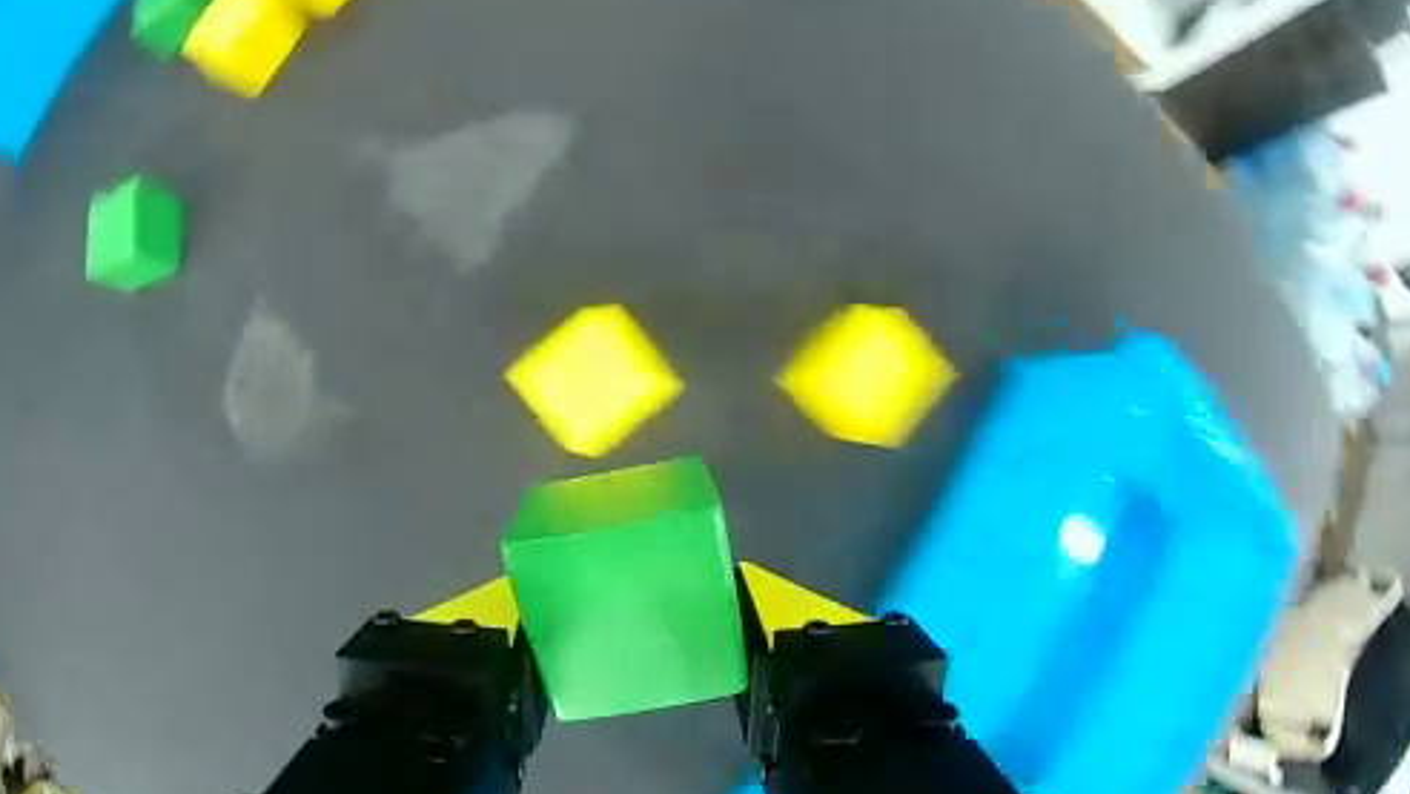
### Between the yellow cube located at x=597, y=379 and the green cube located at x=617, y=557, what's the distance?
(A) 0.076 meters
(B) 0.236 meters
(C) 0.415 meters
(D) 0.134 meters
(A)

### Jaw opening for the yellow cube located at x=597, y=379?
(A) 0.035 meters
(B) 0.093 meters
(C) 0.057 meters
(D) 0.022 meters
(A)

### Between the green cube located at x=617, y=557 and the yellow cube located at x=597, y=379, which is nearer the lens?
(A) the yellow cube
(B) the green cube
(B)

